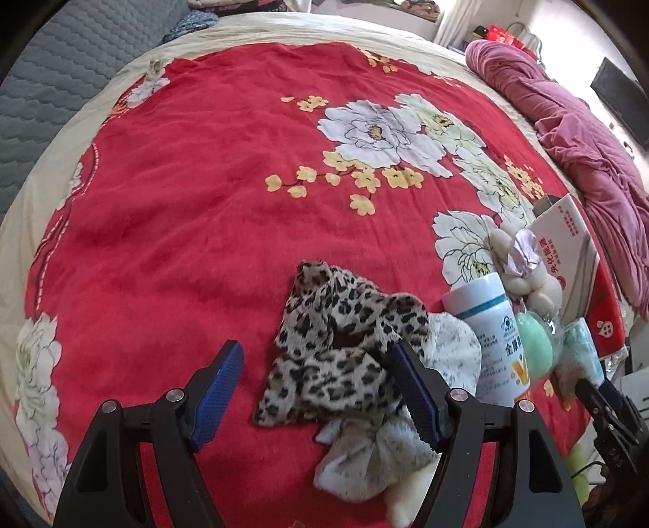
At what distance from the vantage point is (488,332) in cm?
13.1

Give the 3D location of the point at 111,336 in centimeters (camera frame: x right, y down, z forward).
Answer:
(-14.1, 3.9, 12.2)

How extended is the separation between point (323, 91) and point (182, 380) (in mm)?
374

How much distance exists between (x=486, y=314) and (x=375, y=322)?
0.264 ft

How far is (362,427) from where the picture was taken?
107 millimetres

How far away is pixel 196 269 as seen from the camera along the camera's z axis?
0.497 feet

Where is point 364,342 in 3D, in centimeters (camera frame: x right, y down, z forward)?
(2.2, 3.1, 11.7)

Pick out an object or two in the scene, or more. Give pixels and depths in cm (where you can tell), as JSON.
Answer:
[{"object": "green sponge", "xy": [534, 341]}, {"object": "red flowered blanket", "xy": [183, 203], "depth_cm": 17.1}, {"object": "white bottle", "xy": [491, 333], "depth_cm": 12.9}, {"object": "small cream plush toy", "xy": [523, 268], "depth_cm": 17.0}, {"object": "crumpled leopard-print cloth", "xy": [341, 345], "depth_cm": 12.0}]

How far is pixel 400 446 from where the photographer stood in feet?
0.31

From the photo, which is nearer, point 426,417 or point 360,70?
point 426,417

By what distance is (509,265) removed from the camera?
174 millimetres

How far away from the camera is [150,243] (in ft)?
0.51

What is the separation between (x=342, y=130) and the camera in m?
0.25

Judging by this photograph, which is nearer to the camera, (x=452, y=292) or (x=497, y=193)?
(x=452, y=292)

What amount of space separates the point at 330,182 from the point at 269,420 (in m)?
0.18

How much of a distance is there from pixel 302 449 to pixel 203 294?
0.11 metres

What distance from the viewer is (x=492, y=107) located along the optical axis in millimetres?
417

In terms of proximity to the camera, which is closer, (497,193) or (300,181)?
(300,181)
